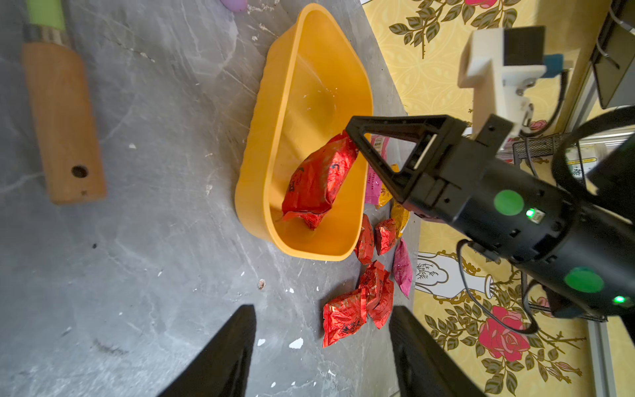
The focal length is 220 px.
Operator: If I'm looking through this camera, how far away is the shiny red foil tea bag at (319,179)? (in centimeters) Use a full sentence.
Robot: From the lens, the shiny red foil tea bag at (319,179) is about 20.2 centimeters away.
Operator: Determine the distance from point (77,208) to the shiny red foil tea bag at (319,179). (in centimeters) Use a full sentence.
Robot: The segment joining point (77,208) and the shiny red foil tea bag at (319,179) has a length of 16.6 centimeters.
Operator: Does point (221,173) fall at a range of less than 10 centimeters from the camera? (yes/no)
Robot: No.
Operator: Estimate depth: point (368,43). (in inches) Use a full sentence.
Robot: Point (368,43) lies at roughly 18.7 inches from the camera.
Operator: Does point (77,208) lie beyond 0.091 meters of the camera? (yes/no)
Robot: Yes.
